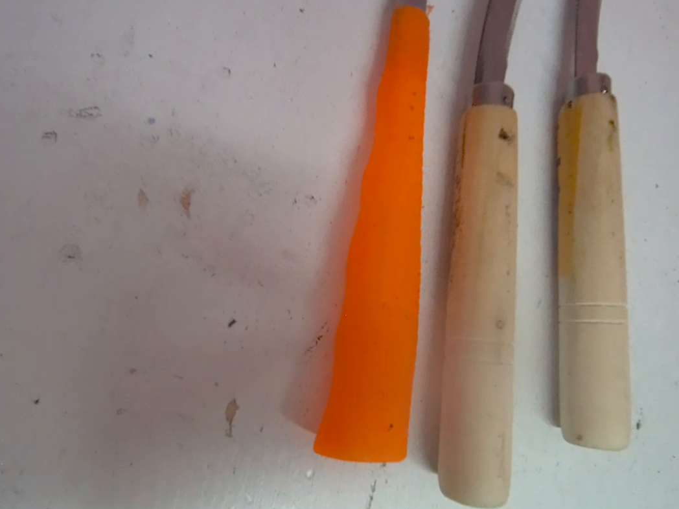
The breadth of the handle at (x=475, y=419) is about 2.2 cm.
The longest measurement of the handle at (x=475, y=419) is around 12.6 cm.
